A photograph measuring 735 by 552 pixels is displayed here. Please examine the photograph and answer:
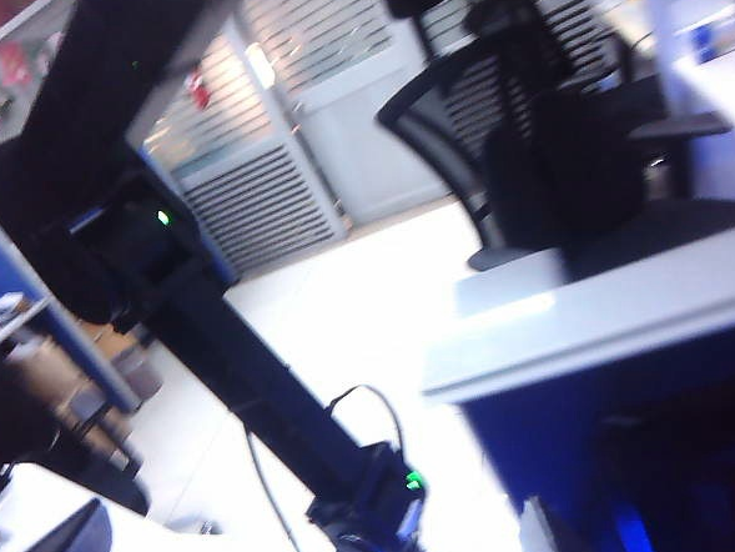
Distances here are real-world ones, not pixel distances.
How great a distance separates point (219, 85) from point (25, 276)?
1.564m

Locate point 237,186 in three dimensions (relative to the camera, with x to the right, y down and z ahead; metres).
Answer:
(-0.871, -0.599, 3.817)

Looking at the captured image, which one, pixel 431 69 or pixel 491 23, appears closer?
pixel 431 69

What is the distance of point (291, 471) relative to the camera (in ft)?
1.293

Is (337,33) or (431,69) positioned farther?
(337,33)

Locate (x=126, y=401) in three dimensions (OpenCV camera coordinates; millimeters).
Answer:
(-1314, 685, 3111)

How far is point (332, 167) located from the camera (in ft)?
11.877

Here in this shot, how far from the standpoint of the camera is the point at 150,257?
0.367 meters

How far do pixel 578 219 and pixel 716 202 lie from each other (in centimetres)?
28.6

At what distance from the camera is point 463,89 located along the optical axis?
1.462 meters

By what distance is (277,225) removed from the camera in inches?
152.87

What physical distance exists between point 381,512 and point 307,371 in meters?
2.073

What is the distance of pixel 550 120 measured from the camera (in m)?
1.348

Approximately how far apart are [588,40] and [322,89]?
58.32 inches

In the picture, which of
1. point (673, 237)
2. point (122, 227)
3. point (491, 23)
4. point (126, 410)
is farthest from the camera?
point (126, 410)

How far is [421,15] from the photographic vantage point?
1.318 m

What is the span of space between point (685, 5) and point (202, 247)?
1357 mm

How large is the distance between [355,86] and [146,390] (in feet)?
6.900

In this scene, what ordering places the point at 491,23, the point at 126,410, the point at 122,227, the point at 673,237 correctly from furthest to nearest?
the point at 126,410 > the point at 491,23 > the point at 673,237 > the point at 122,227

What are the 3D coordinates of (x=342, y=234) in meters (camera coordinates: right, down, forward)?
(-0.167, -0.279, 3.781)

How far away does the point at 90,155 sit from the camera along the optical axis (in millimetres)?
301

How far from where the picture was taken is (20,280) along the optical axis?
284.4cm

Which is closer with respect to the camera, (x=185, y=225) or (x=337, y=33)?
(x=185, y=225)
